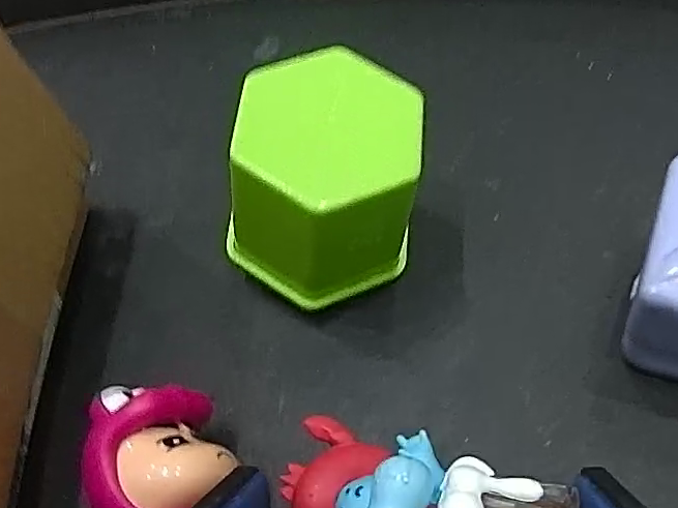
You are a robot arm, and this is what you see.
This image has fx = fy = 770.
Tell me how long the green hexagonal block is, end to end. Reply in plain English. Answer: My estimate is 0.072 m.
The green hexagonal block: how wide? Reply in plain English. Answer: I'd estimate 0.045 m.
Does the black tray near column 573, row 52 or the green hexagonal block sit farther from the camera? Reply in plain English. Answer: My answer is the black tray.
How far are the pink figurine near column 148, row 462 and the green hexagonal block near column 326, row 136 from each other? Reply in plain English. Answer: Estimated: 0.089 m.
